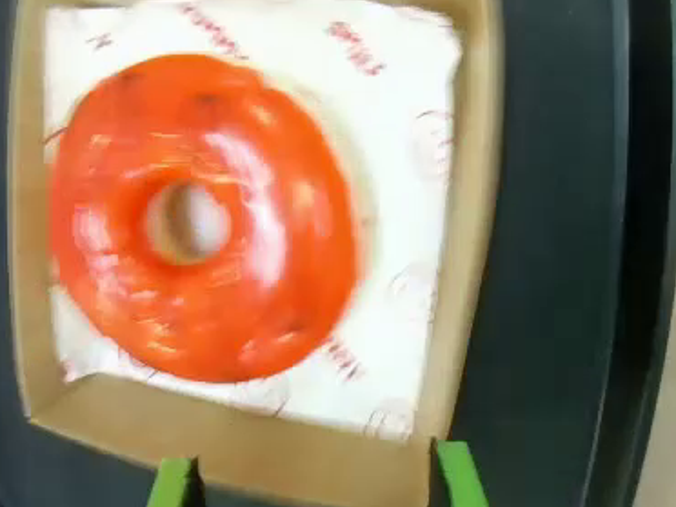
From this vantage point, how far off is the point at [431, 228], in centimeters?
approximately 19.0 cm

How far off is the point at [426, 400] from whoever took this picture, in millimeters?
approximately 200 mm

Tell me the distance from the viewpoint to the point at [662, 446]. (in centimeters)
approximately 19.3 cm

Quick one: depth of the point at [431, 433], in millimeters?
approximately 199 mm

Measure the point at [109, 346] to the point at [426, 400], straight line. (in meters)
approximately 0.110 m

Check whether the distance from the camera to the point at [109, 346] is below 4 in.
no

